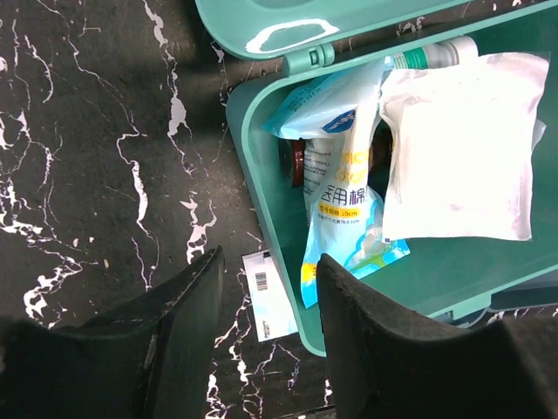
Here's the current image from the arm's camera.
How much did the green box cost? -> I can't tell its price from the photo.
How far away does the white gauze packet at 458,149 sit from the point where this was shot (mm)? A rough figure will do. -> The white gauze packet at 458,149 sits about 196 mm away.
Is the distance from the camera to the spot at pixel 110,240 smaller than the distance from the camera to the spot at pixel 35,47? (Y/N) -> N
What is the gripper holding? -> Nothing that I can see.
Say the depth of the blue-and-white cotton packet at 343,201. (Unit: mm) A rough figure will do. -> About 199 mm from the camera.
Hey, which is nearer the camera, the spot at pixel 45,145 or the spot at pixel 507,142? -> Closer: the spot at pixel 507,142
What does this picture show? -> A dark gripper is over an open green box of packets and bottles, which sits on a black surface with white marble-like veins.
